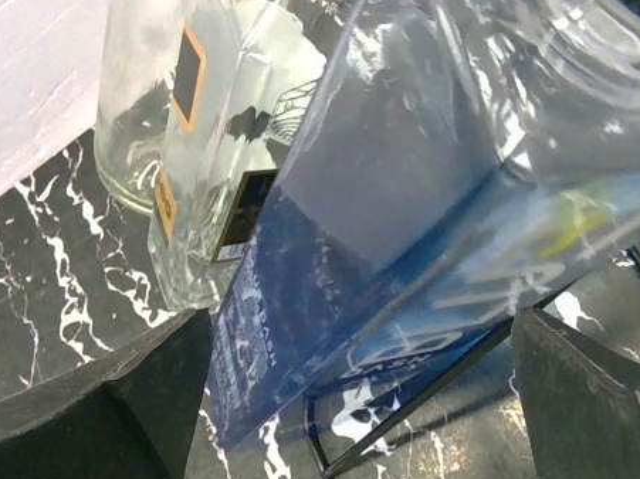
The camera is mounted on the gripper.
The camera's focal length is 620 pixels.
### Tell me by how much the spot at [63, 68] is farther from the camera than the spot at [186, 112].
Roughly 18.4 cm.

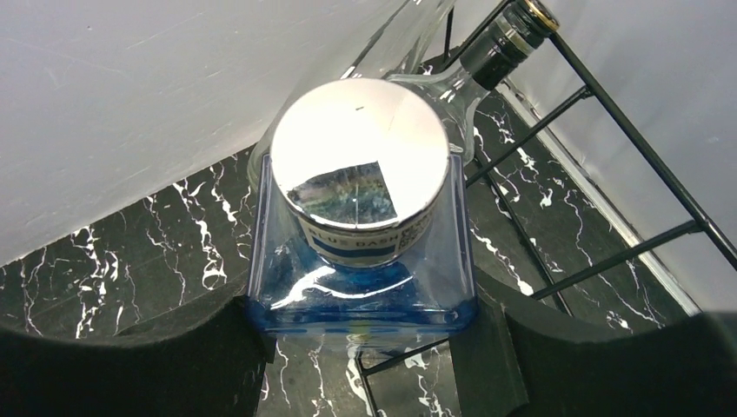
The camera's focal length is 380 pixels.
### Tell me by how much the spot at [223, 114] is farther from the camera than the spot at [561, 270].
Roughly 6.2 cm.

